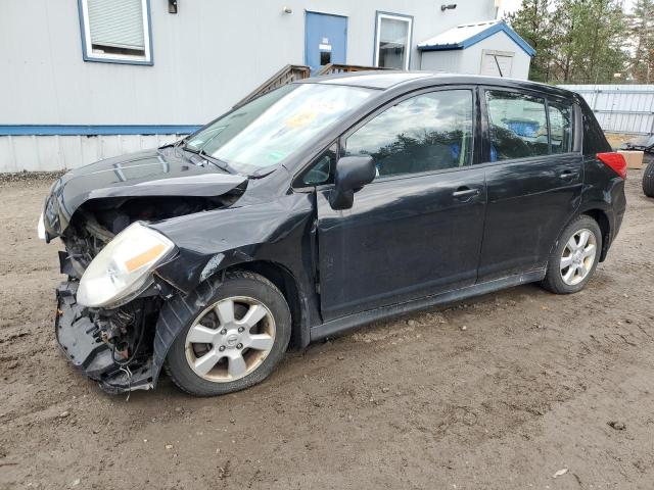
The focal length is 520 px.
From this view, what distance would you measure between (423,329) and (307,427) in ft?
4.54

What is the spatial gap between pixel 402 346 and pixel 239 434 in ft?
4.34

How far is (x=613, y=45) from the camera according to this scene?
25.2 meters

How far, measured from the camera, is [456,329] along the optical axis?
3768 millimetres

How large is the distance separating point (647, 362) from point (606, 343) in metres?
0.29

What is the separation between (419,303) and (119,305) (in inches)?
74.5

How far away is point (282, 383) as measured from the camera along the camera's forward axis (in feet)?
9.93

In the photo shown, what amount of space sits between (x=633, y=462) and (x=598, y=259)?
2.42m

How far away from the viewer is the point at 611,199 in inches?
171

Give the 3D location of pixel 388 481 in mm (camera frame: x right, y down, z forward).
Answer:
(277, 1059, 2336)

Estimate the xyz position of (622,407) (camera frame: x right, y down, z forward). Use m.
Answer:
(1.66, 0.91, 2.93)

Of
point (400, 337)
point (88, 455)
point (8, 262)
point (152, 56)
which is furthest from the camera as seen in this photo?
point (152, 56)

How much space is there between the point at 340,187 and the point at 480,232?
1.28 m

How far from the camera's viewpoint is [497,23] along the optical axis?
503 inches

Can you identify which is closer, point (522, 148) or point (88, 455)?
point (88, 455)

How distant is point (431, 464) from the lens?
2441 millimetres

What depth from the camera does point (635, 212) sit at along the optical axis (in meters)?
7.57

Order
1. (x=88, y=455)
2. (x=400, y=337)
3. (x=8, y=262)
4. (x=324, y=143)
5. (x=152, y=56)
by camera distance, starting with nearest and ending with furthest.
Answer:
(x=88, y=455)
(x=324, y=143)
(x=400, y=337)
(x=8, y=262)
(x=152, y=56)

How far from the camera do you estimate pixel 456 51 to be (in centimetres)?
1227

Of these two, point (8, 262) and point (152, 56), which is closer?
point (8, 262)

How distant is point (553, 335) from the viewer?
3738mm

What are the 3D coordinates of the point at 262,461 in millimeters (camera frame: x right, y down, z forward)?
(-301, 1007, 2418)

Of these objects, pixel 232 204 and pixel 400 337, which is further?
pixel 400 337
